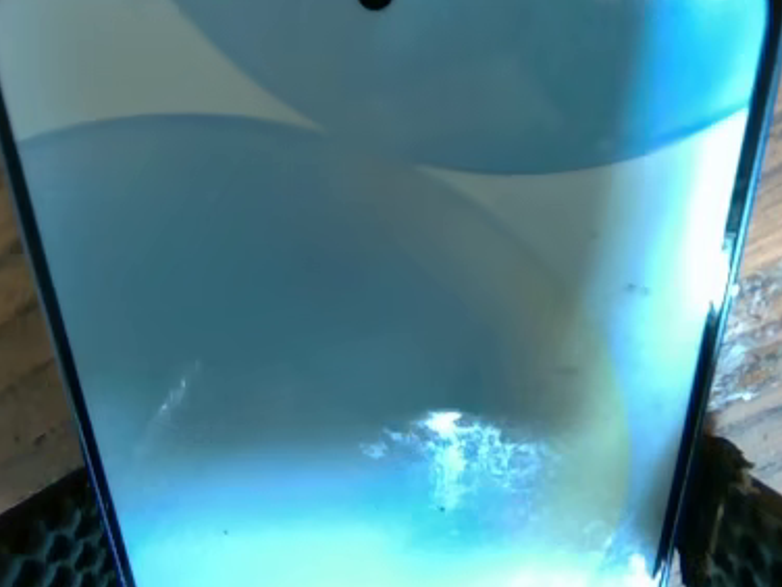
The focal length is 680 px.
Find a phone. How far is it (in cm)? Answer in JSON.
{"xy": [381, 138], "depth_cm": 6.4}
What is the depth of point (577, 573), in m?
0.089
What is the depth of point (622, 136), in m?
0.064
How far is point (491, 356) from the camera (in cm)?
7.4
